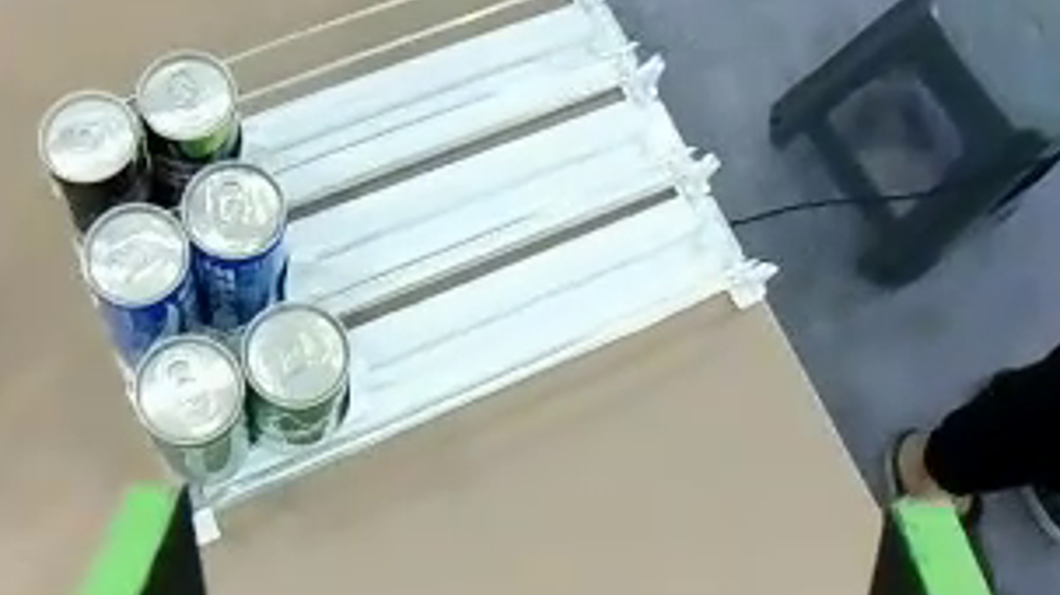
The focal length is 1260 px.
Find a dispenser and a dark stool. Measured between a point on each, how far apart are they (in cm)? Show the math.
Dispenser: at (484, 180), depth ≈ 77.9 cm
Dark stool: at (956, 92), depth ≈ 152.1 cm
Difference across the image ≈ 58.6 cm
Depth difference = 152.1 − 77.9 = 74.2 cm
Total distance = √(difference across the image² + depth difference²) = √(58.6² + 74.2²) = 94.5 cm
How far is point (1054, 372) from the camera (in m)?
1.305
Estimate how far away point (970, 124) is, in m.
1.530
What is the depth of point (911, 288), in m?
1.842
